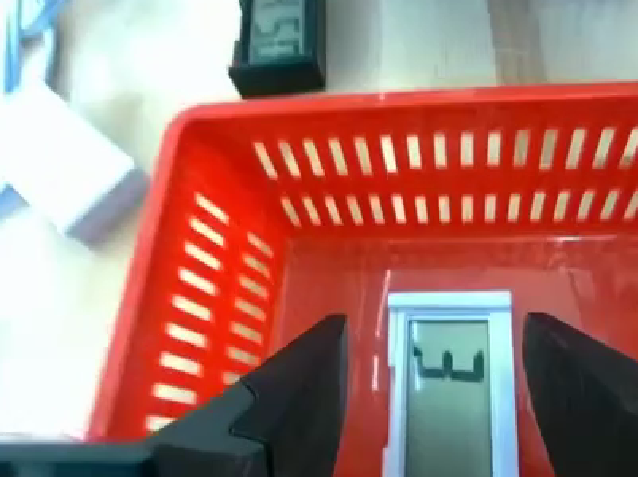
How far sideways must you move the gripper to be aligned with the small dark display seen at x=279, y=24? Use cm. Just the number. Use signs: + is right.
-5.6
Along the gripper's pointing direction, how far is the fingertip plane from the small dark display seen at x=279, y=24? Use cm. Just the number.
12.3
